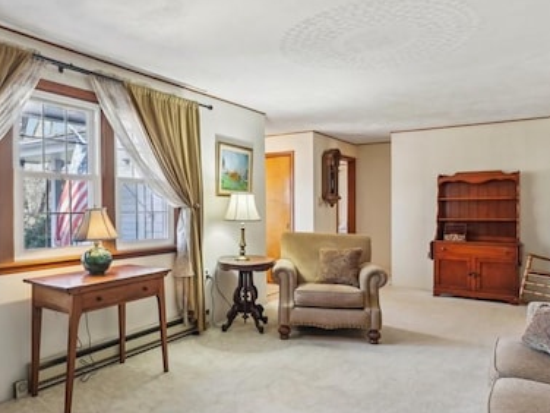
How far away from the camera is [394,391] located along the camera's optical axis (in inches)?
111

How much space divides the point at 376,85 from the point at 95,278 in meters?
2.89

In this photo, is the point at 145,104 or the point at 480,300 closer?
the point at 145,104

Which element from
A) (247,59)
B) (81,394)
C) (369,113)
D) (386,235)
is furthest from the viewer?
(386,235)

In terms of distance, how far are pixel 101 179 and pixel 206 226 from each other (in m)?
1.26

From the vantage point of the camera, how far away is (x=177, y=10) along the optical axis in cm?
244

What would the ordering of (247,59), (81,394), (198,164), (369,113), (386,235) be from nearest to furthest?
(81,394)
(247,59)
(198,164)
(369,113)
(386,235)

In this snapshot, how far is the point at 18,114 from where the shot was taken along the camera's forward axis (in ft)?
8.52

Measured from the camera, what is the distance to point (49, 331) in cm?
285

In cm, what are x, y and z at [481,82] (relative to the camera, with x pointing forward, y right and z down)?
(407, 182, -110)

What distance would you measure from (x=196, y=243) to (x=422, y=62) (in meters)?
2.36

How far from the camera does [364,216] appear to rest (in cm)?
767

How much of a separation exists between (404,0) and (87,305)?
8.01ft

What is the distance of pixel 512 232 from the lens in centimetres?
579

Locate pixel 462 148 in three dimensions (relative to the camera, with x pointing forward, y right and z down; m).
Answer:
(6.09, 2.49, -0.77)

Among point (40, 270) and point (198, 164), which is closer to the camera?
point (40, 270)

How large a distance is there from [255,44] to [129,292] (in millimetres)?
1842

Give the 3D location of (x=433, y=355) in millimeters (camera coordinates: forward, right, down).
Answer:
(3541, 1230, 1164)

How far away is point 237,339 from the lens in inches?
153

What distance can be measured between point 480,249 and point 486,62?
2.78 m

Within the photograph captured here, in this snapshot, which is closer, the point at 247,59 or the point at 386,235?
the point at 247,59

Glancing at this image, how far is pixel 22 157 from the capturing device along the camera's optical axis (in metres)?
2.79

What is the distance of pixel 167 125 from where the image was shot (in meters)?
3.64
